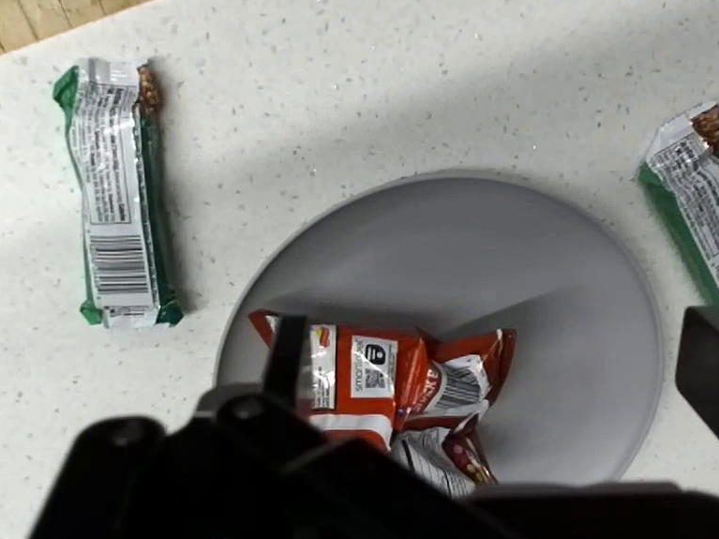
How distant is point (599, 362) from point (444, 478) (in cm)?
12.3

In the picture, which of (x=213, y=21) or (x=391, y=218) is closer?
(x=213, y=21)

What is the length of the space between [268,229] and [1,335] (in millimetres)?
156

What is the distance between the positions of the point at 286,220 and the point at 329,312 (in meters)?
0.058

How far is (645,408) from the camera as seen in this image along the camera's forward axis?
1.383ft

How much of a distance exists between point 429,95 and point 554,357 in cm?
17.6

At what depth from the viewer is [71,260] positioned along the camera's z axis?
1.193ft

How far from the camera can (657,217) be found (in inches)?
15.38

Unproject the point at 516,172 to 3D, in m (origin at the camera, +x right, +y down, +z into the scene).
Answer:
(0.086, -0.053, 0.373)

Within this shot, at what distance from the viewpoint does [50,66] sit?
329 mm

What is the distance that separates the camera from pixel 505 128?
0.364 m

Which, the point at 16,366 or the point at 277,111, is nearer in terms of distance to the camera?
the point at 277,111

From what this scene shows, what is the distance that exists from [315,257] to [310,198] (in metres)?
0.032

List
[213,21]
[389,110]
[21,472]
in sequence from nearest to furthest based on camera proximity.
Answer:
[213,21], [389,110], [21,472]

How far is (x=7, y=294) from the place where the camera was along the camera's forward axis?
0.366m

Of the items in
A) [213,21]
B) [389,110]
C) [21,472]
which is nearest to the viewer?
[213,21]

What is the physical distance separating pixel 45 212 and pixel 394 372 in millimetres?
197

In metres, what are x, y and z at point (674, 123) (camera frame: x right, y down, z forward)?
(0.171, -0.079, 0.367)

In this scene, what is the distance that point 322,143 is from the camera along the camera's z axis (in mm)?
356

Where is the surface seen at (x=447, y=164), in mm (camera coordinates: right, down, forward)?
(48, -57, 367)

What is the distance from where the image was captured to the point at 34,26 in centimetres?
112.5

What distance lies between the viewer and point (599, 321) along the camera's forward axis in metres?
0.405

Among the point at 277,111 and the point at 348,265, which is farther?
the point at 348,265
